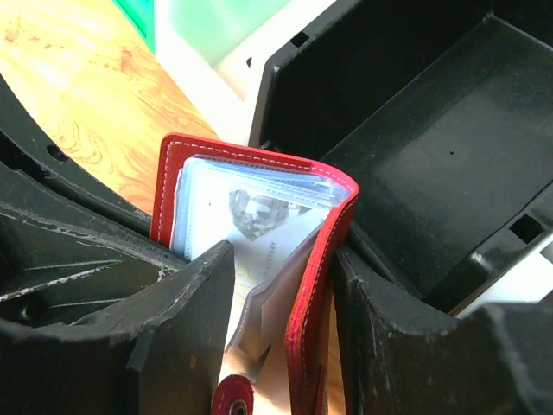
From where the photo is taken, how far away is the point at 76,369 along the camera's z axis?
5.1cm

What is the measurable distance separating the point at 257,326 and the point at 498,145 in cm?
15.2

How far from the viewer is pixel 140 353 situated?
0.214 feet

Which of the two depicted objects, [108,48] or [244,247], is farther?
[108,48]

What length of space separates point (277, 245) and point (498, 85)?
0.510ft

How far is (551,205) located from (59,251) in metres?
0.17

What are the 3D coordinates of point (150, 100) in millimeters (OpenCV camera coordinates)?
(-99, -84, 297)

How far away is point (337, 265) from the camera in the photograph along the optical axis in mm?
123

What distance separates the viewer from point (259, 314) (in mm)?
127

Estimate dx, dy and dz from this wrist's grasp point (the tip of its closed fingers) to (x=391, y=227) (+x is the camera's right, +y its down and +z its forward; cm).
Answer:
(5.8, -0.7, 4.2)

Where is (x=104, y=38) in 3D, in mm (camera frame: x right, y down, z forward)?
(-160, -157, 351)

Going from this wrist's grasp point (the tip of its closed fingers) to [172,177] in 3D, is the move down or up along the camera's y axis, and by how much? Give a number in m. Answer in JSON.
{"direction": "up", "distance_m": 0.029}

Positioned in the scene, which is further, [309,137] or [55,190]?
[309,137]

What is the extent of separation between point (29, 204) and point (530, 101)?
0.760ft

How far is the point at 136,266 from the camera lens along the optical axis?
153 mm

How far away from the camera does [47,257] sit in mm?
149

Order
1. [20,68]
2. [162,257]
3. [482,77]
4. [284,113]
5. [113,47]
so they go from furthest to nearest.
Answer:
[20,68]
[113,47]
[482,77]
[284,113]
[162,257]

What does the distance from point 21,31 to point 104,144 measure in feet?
0.74

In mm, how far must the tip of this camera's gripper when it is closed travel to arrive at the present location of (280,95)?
70

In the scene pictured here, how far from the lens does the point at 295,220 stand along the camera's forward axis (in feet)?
0.44

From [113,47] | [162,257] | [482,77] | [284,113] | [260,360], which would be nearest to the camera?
[260,360]

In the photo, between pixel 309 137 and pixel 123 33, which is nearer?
pixel 309 137

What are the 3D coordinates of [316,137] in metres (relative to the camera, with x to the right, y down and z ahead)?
(0.022, -0.039, 0.202)

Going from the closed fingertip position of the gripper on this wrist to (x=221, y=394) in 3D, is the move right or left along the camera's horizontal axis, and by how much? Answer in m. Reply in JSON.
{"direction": "left", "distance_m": 0.019}

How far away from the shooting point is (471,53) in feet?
0.68

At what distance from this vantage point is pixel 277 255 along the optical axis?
0.458 feet

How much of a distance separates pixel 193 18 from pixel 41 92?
7.90 inches
